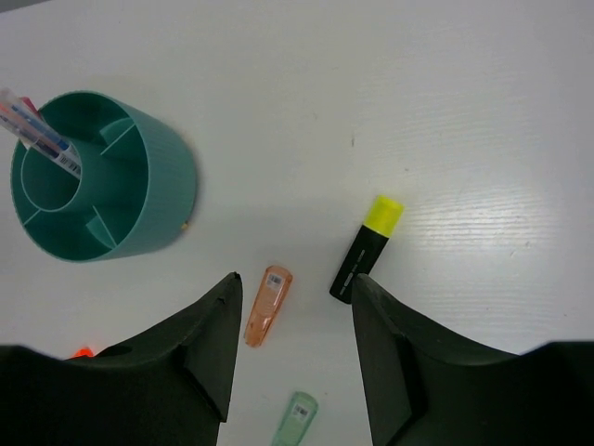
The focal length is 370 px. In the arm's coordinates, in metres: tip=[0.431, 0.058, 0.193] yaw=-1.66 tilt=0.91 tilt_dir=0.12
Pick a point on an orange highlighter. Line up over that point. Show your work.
Orange highlighter: pixel (277, 279)
Going straight down, the gripper lands at: (353, 257)
Gap right in the picture: about -0.075 m
Gap up in the picture: about -0.022 m
Picture right, in the arm's axes = (cos(yaw), sin(yaw)) = (cos(-1.66), sin(-1.66)) = (-0.089, -0.996)
Picture up, in the arm's axes = (-sin(yaw), cos(yaw)) = (0.996, -0.089)
Move = gap right * picture right + gap up * picture up = -0.075 * (-0.089, -0.996) + (-0.022) * (0.996, -0.089) = (-0.015, 0.077) m
Target = tip + move = (0.431, 0.058) + (-0.015, 0.077) = (0.416, 0.135) m
Length of the move = sqrt((-0.015)^2 + 0.077^2) = 0.078 m
Already lined up (within 0.02 m)? 0.078 >= 0.02, so no
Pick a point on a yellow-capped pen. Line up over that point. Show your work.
Yellow-capped pen: pixel (384, 214)
Going straight down, the gripper lands at: (353, 257)
Gap right in the picture: about 0.028 m
Gap up in the picture: about 0.039 m
Picture right, in the arm's axes = (cos(yaw), sin(yaw)) = (cos(-1.66), sin(-1.66)) = (-0.089, -0.996)
Picture up, in the arm's axes = (-sin(yaw), cos(yaw)) = (0.996, -0.089)
Move = gap right * picture right + gap up * picture up = 0.028 * (-0.089, -0.996) + 0.039 * (0.996, -0.089) = (0.036, -0.031) m
Target = tip + move = (0.431, 0.058) + (0.036, -0.031) = (0.467, 0.027) m
Length of the move = sqrt(0.036^2 + (-0.031)^2) = 0.048 m
Already lined up (within 0.02 m)? 0.048 >= 0.02, so no
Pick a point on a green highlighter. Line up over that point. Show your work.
Green highlighter: pixel (302, 409)
Going straight down, the gripper lands at: (353, 257)
Gap right in the picture: about -0.052 m
Gap up in the picture: about -0.147 m
Picture right, in the arm's axes = (cos(yaw), sin(yaw)) = (cos(-1.66), sin(-1.66)) = (-0.089, -0.996)
Picture up, in the arm's axes = (-sin(yaw), cos(yaw)) = (0.996, -0.089)
Move = gap right * picture right + gap up * picture up = -0.052 * (-0.089, -0.996) + (-0.147) * (0.996, -0.089) = (-0.142, 0.065) m
Target = tip + move = (0.431, 0.058) + (-0.142, 0.065) = (0.289, 0.123) m
Length of the move = sqrt((-0.142)^2 + 0.065^2) = 0.156 m
Already lined up (within 0.02 m)? 0.156 >= 0.02, so no
